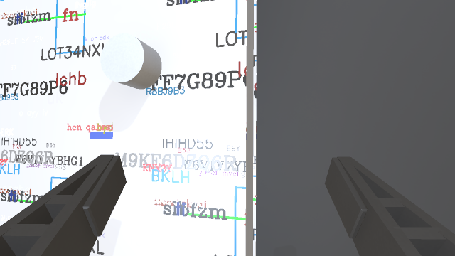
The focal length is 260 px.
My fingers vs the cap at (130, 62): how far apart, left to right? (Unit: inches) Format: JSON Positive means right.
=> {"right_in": -1.5}
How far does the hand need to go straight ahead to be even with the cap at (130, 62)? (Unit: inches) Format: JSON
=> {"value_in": 1.0}
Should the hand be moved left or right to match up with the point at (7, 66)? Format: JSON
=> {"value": "left"}
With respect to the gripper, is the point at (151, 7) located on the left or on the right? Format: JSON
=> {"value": "left"}
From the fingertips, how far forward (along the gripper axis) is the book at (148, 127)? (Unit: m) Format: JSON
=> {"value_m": 0.024}
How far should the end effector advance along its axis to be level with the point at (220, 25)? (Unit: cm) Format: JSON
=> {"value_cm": 4.2}
